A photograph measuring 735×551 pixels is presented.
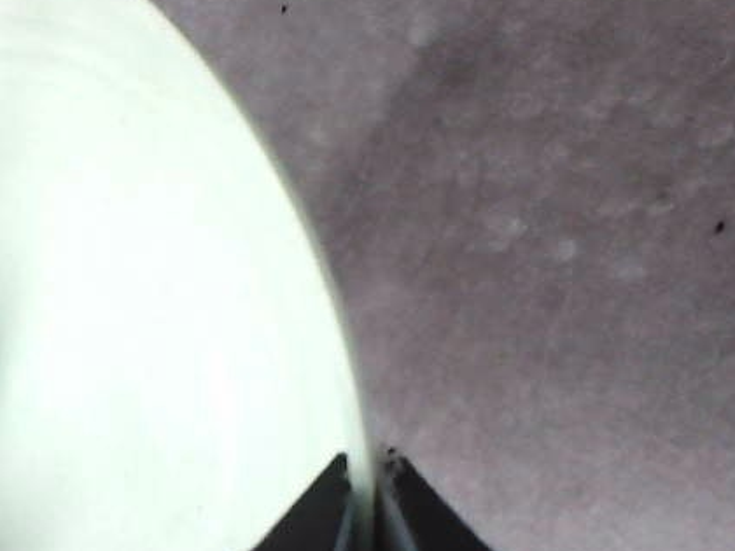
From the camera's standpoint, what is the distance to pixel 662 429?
0.294 m

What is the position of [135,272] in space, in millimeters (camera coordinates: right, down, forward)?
(-49, -1, 167)

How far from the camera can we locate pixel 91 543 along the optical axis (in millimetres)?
180

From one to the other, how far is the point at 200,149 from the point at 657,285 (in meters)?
0.206

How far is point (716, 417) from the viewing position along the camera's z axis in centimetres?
28.6

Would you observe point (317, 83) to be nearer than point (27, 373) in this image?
No

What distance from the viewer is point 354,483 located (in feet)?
0.380

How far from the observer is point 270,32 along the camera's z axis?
0.377m

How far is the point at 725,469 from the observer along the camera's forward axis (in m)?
0.284

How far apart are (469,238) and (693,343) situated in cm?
9.7

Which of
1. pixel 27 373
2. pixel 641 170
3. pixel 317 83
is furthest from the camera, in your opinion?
pixel 317 83

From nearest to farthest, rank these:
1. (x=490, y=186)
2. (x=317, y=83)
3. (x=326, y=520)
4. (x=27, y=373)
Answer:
1. (x=326, y=520)
2. (x=27, y=373)
3. (x=490, y=186)
4. (x=317, y=83)

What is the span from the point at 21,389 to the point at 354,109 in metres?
0.212

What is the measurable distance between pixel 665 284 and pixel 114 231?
21.0 cm

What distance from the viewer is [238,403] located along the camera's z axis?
158 mm

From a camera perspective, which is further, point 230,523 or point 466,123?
point 466,123

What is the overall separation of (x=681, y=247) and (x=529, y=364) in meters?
0.073

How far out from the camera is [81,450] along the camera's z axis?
181 millimetres

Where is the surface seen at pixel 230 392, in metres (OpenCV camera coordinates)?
(-0.028, 0.024, 0.159)

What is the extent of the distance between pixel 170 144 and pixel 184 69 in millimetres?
18

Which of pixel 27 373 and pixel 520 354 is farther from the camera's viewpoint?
pixel 520 354

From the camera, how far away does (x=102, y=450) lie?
17.8 centimetres

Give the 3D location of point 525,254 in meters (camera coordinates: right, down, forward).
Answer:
(0.064, -0.008, 0.320)
